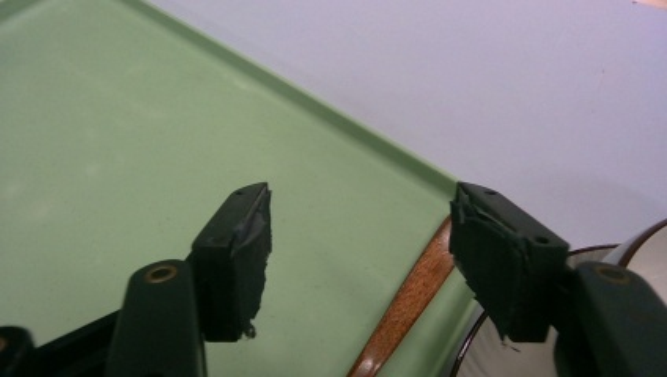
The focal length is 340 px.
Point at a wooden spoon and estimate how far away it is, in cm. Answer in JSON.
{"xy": [434, 264], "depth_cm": 15.8}
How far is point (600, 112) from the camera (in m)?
0.210
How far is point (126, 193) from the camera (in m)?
0.186
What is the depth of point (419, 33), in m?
0.248
